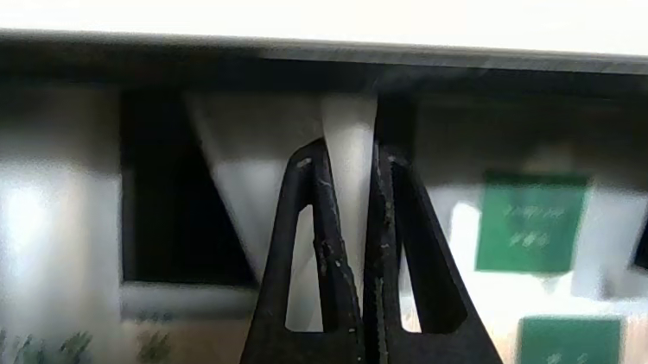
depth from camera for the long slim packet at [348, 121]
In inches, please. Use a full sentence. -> In camera coordinates, the long slim packet at [348, 121] has a depth of 4.8 inches.
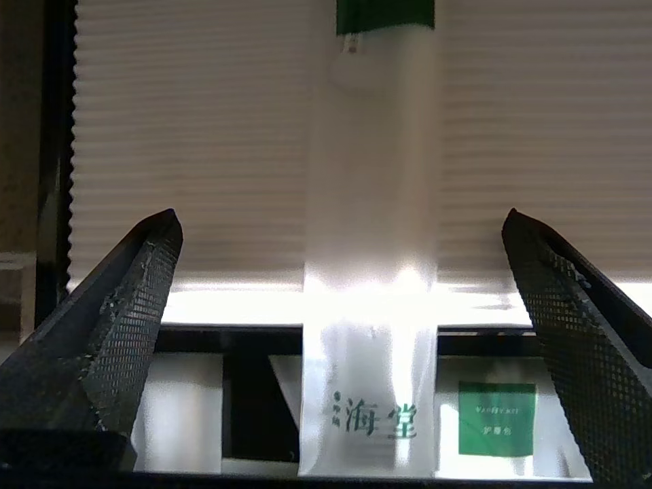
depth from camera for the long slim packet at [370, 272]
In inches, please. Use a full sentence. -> In camera coordinates, the long slim packet at [370, 272] has a depth of 4.7 inches.
